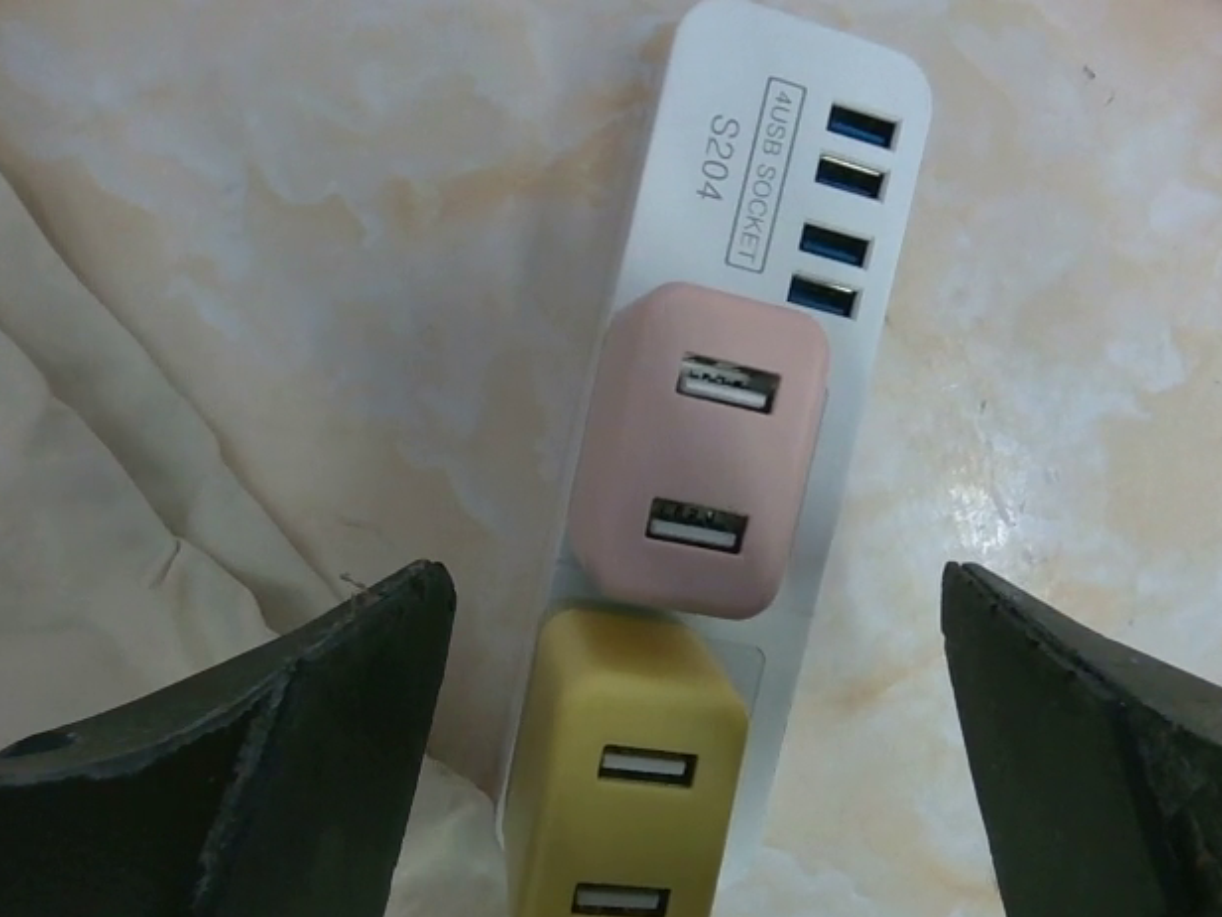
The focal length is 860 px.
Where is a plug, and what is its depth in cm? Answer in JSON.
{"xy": [713, 358], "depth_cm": 10.2}
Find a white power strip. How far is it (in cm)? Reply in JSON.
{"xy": [794, 108], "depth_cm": 14.6}
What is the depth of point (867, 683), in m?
0.191
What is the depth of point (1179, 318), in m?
0.197
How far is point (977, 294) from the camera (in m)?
0.188
